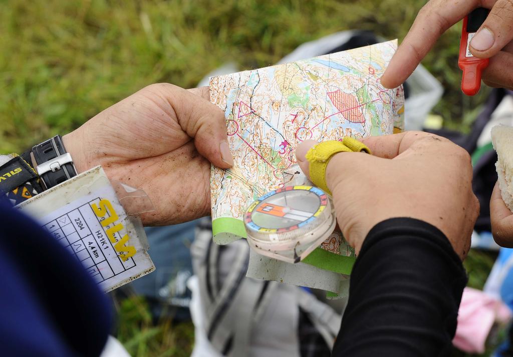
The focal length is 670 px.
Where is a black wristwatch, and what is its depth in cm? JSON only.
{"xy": [52, 162], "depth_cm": 44.8}
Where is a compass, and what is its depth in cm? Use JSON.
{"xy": [289, 222], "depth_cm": 38.7}
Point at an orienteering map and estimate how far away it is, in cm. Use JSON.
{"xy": [294, 121], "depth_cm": 46.2}
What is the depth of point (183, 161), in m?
0.49
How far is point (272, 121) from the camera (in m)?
0.47
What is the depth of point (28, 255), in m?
0.30
